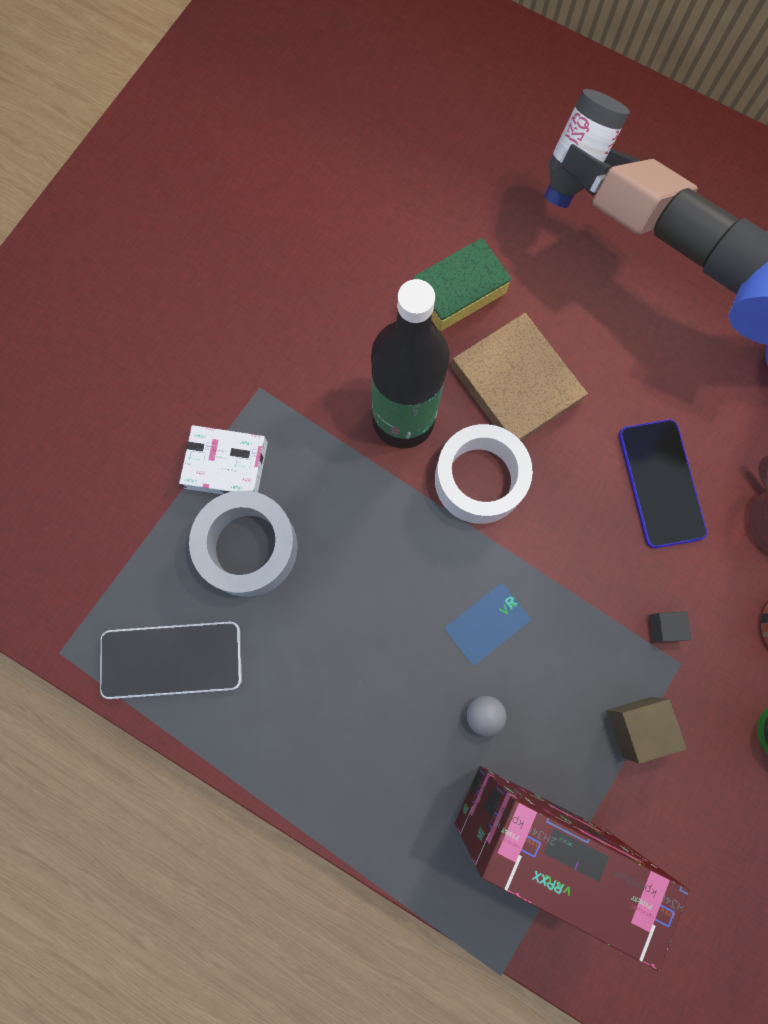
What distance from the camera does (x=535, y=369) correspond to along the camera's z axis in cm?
87.5

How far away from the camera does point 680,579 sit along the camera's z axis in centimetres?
85.2

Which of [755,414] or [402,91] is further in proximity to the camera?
[402,91]

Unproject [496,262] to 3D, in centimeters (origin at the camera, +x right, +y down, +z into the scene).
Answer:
(13.7, -30.5, 89.4)

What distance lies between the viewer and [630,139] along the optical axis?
0.972 metres

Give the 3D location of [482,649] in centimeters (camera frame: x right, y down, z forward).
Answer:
(11.2, 15.7, 83.2)

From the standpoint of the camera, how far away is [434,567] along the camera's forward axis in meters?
0.852

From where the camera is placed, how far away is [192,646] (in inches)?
32.41

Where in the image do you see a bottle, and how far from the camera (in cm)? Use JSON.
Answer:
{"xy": [589, 136], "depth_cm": 73.2}

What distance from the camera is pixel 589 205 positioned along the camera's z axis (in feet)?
3.122

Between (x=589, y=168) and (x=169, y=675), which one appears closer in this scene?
(x=589, y=168)

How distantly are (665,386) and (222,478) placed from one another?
549mm

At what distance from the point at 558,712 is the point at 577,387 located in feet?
1.240

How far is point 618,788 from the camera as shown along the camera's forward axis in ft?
2.638

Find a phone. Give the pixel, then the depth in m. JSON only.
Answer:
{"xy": [170, 660], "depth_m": 0.820}

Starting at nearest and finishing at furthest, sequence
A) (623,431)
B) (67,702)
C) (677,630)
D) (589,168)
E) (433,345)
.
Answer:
1. (433,345)
2. (589,168)
3. (677,630)
4. (623,431)
5. (67,702)

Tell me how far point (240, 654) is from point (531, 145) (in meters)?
0.753

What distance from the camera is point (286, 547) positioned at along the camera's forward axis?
80.7 cm

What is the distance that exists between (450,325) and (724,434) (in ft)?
1.179
